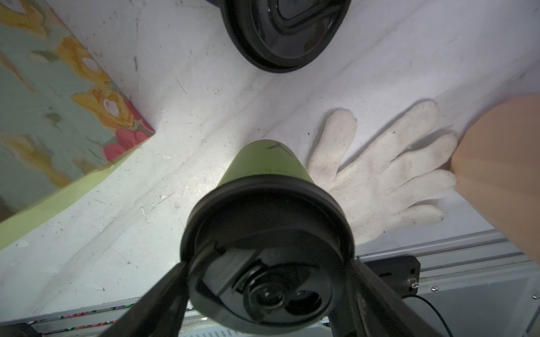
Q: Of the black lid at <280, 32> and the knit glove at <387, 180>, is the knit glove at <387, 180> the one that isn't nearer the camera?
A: Yes.
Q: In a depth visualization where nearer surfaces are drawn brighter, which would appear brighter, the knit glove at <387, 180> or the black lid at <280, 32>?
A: The black lid.
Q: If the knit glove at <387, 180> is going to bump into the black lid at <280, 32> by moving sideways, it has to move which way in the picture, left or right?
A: Left.
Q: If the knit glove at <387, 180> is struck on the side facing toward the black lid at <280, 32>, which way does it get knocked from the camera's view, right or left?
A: Right.
